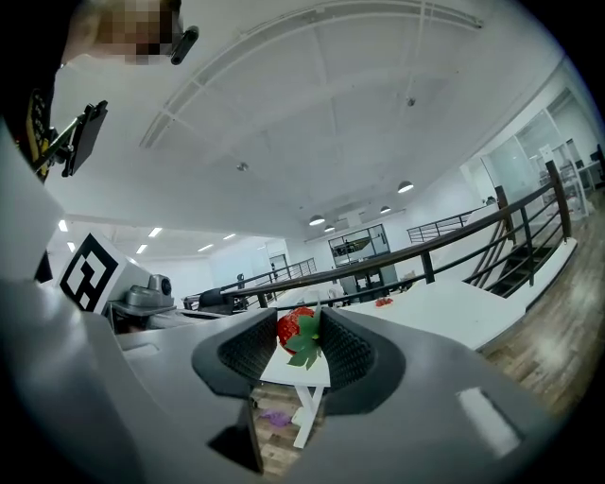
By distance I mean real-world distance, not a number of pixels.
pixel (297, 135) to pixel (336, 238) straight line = 6.2 m.
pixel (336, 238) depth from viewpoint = 8.1 m.
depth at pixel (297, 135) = 2.6 m.
